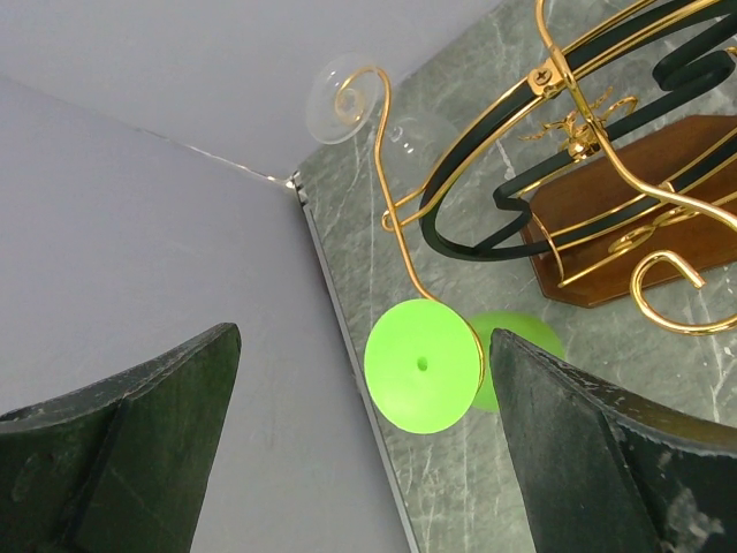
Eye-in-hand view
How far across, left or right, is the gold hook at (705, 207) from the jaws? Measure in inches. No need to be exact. It's 5 inches right.
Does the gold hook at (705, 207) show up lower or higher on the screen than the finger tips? The gold hook at (705, 207) is higher in the picture.
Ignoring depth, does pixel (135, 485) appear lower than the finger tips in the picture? Yes.
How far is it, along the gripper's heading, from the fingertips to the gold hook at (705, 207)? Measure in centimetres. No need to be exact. 6 centimetres more.
